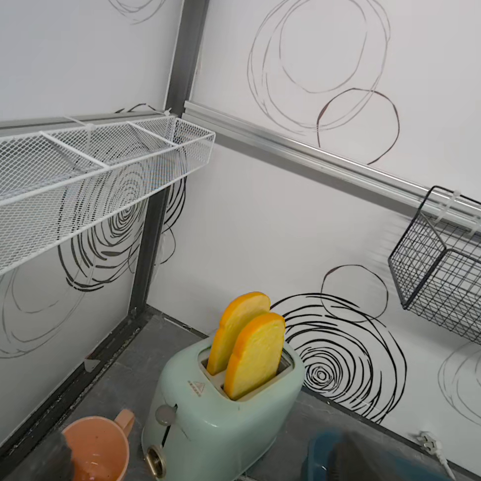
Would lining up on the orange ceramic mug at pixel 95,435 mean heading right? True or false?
false
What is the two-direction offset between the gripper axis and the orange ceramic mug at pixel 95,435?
left 5.4 in / down 11.8 in
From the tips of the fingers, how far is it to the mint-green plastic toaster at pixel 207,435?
12.6 in
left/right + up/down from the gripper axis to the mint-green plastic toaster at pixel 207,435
right 0.2 in / down 10.2 in
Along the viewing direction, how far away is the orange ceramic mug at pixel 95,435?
16.7 in
